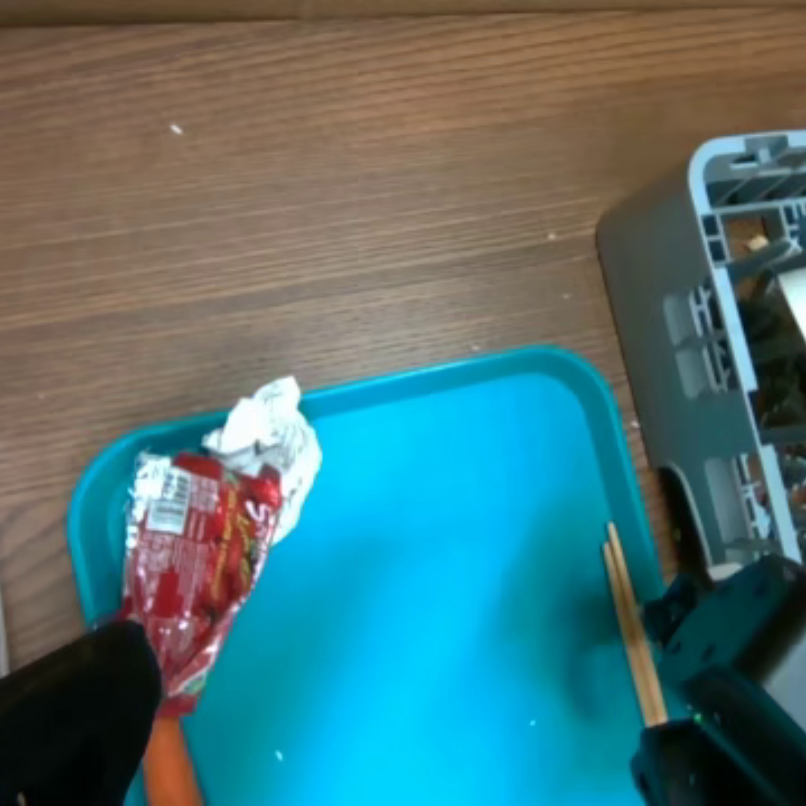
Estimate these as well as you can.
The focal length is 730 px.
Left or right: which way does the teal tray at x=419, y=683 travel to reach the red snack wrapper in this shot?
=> Left.
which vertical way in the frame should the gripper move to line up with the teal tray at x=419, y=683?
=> Down.
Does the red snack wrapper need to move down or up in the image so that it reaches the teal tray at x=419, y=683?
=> Down.
